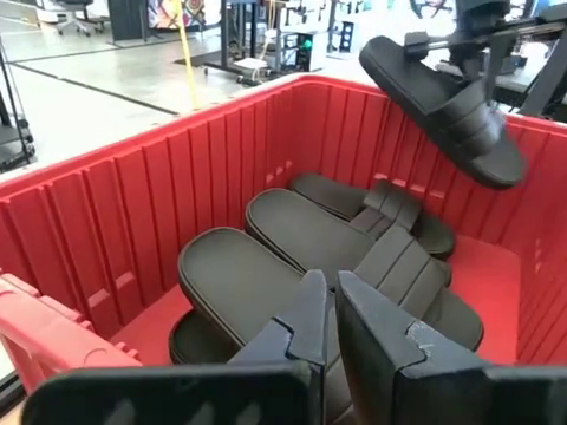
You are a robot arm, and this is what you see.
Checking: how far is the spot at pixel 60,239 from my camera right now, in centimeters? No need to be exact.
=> I'd say 32 cm.
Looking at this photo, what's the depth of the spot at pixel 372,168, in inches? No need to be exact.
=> About 26 in from the camera.
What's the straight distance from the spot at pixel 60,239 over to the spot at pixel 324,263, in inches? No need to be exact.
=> That's roughly 9 in.
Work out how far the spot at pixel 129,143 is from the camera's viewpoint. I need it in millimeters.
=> About 355 mm from the camera.
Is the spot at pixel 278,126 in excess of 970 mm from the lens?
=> no
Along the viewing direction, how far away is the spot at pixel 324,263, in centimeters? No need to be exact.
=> It's 39 cm away.
